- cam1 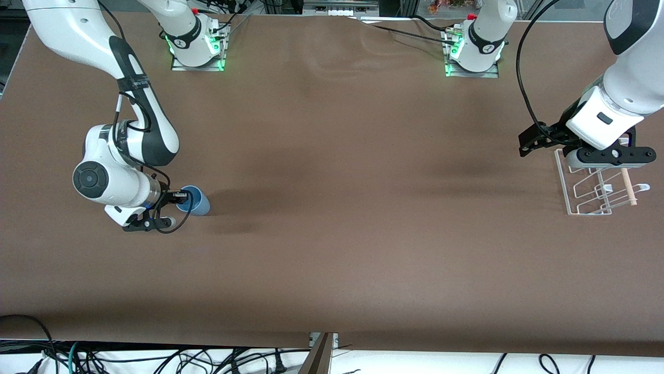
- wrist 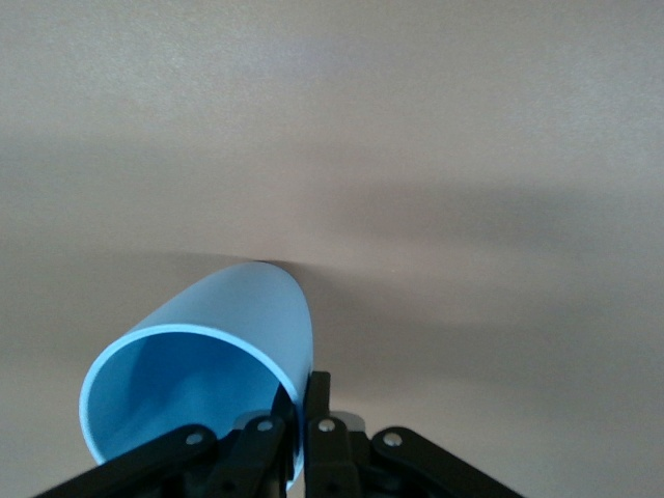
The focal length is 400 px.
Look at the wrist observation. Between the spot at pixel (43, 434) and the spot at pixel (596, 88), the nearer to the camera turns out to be the spot at pixel (596, 88).
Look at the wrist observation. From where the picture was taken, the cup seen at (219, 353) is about 208 mm away.
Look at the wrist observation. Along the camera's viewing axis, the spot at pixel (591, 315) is 227 mm out.
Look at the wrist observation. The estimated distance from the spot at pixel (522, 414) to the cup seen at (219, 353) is 187 mm.
